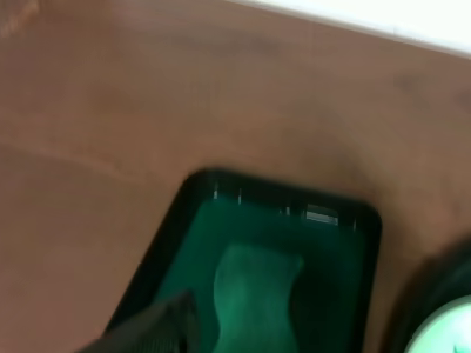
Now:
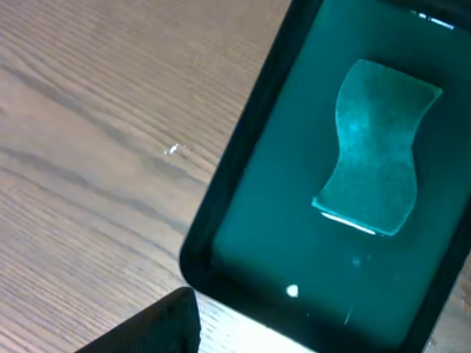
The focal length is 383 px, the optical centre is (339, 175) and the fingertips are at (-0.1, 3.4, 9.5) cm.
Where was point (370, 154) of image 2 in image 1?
[249, 324]
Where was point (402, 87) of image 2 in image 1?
[269, 260]
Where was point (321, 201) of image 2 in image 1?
out of view
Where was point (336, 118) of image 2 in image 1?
[215, 298]
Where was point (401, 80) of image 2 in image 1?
[267, 256]
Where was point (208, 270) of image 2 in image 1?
out of view
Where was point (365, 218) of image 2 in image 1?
out of view
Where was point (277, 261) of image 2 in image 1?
out of view
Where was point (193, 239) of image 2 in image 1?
out of view
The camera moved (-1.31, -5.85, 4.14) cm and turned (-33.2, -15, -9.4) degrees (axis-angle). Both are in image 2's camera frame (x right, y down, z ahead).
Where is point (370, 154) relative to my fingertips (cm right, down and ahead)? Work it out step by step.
Same point in image 1: (249, 324)
Lens distortion: small
Without the rotation = (249, 324) rotated by (33.2, 15, 9.4) degrees = (351, 85)
Shift in y = 85 − 154 = -69 px
Pixels from centre = 85 − 175 = -90 px
Depth = (focal length × move down − pixels from centre × move ahead) / shift = (383 × (-5.85) − (-90) × 4.14) / (-69) = (-2240.55 − (-372.6)) / (-69) = -1867.95 / (-69) = 27.1 cm
Right of the camera = (x − centre x) × depth / focal length = (370 − 339) × 27.1 / 383 = 2.2 cm
Down from the camera = (y − centre y) × depth / focal length = (154 − 175) × 27.1 / 383 = -1.5 cm
Offset = (right, down, depth) − fingertips = (2.2, -1.5, 27.1) − (-0.1, 3.4, 9.5) = (2.3, -4.9, 17.6) cm
Would the fingertips close on that exact spot? no
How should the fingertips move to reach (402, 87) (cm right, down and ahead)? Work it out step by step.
Same point in image 1: (269, 260)
Lens distortion: small
Without the rotation = (269, 260) rotated by (33.2, 15, 9.4) degrees = (378, 26)
Shift in y = 26 − 87 = -61 px
Pixels from centre = 26 − 175 = -149 px
Depth = (focal length × move down − pixels from centre × move ahead) / shift = (383 × (-5.85) − (-149) × 4.14) / (-61) = (-2240.55 − (-616.86)) / (-61) = -1623.69 / (-61) = 26.6 cm
Right of the camera = (x − centre x) × depth / focal length = (402 − 339) × 26.6 / 383 = 4.4 cm
Down from the camera = (y − centre y) × depth / focal length = (87 − 175) × 26.6 / 383 = -6.1 cm
Offset = (right, down, depth) − fingertips = (4.4, -6.1, 26.6) − (-0.1, 3.4, 9.5) = (4.5, -9.5, 17.1) cm
Would the fingertips close on that exact spot? no
